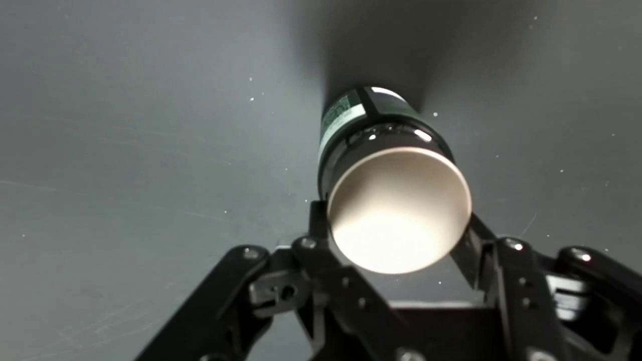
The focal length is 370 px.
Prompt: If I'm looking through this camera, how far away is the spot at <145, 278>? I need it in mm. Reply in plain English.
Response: Maybe 331 millimetres.

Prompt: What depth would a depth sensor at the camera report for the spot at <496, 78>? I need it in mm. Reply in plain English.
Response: I'd estimate 226 millimetres.

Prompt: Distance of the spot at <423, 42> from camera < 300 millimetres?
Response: Yes

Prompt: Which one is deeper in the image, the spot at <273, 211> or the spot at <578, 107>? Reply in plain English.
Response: The spot at <273, 211> sits farther back.

